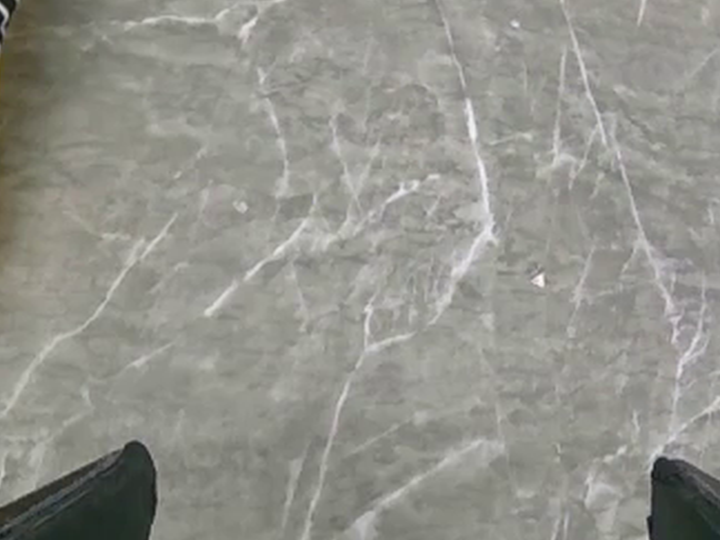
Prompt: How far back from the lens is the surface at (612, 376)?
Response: 19.6 in.

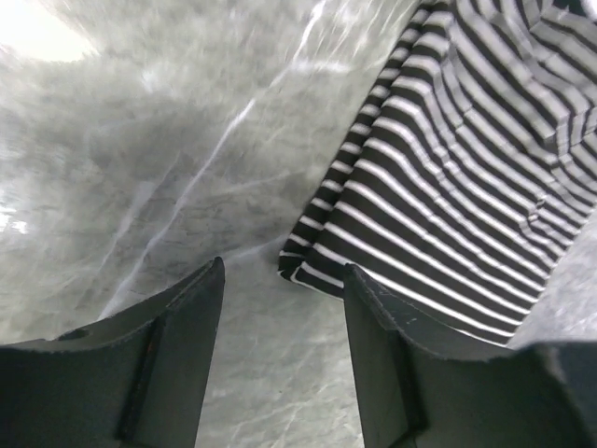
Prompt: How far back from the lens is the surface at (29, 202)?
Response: 4.5 in.

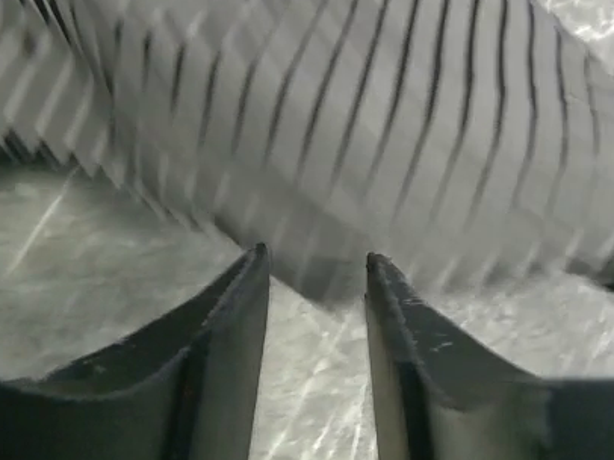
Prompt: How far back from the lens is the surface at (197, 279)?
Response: 11.3 in.

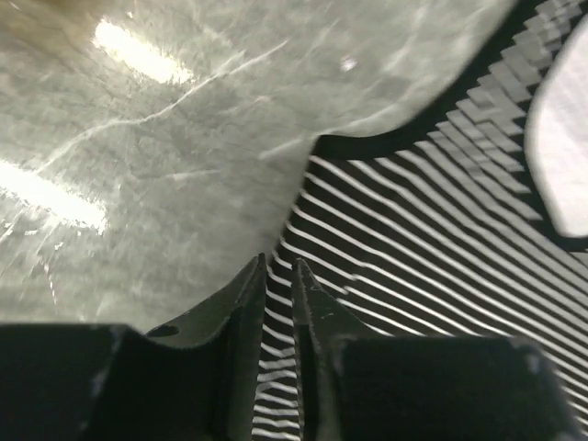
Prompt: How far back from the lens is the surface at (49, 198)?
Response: 6.4 in.

